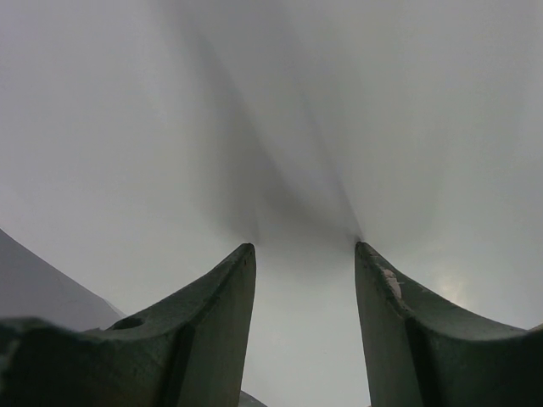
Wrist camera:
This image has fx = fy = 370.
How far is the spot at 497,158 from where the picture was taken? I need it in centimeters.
The depth is 11.5 cm.
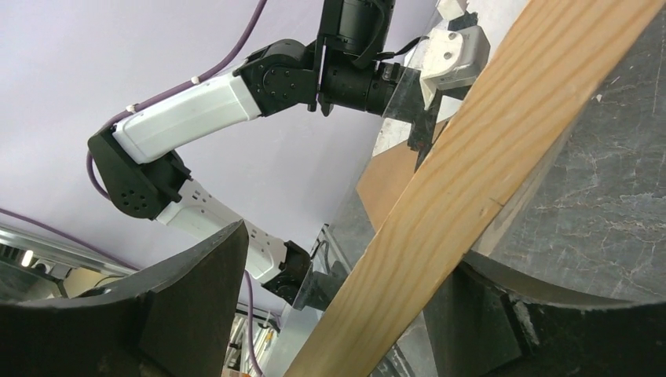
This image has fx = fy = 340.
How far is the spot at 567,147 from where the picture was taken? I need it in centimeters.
The depth is 31.3 cm.
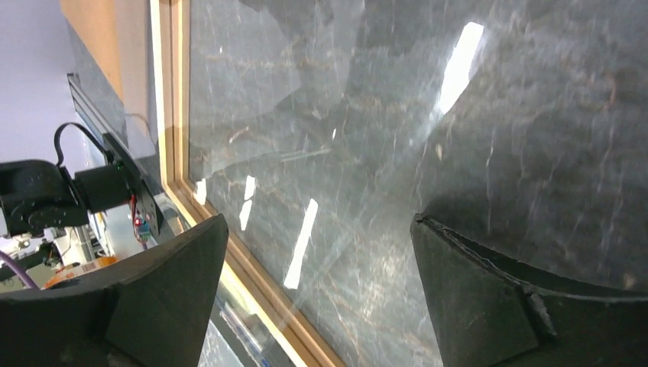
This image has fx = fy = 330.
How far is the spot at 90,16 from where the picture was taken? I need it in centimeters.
The depth is 40.8 cm.
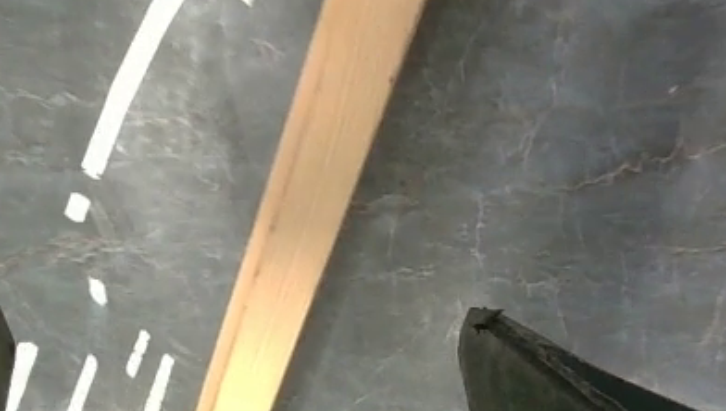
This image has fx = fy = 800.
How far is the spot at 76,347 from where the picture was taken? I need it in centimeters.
The depth is 22.2 cm.
